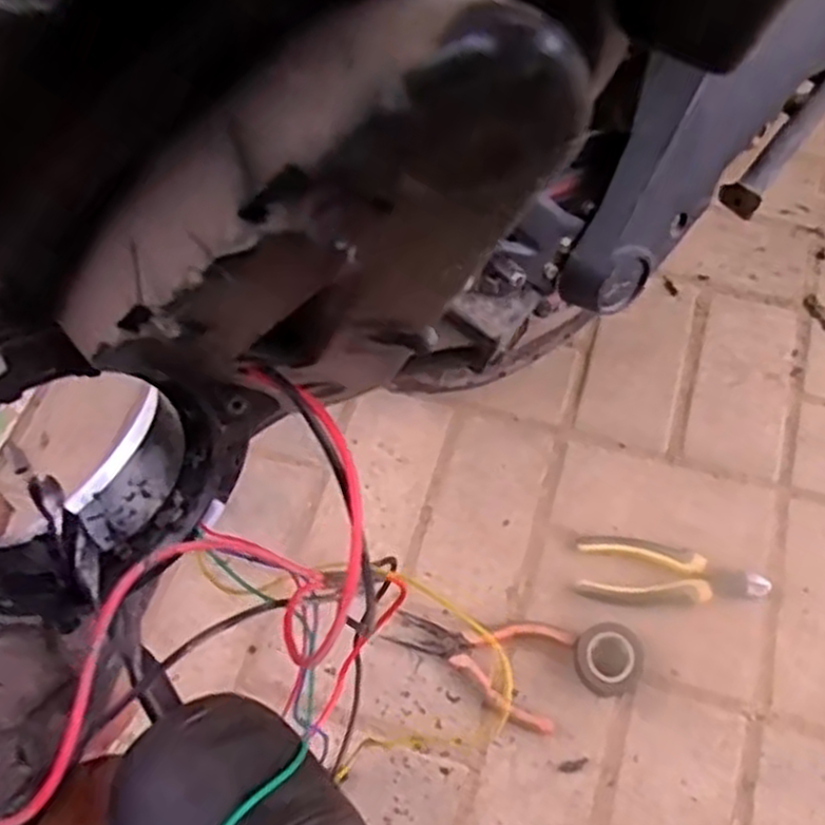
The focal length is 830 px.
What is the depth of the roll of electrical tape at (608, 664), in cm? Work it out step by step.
Edges: (607, 622), (607, 697)
Real span parallel to the image plane ≈ 5.8 cm
Span in the image = 697 − 622 = 75 px
Distance from the camera = focal length × real span ÷ span in the image = 830 × 5.8 ÷ 75 = 64.2 cm
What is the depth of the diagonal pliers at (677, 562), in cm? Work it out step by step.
Edges: (572, 585), (771, 585)
Real span parallel to the image plane ≈ 16.5 cm
Span in the image = 771 − 572 = 199 px
Distance from the camera = focal length × real span ÷ span in the image = 830 × 16.5 ÷ 199 = 68.8 cm
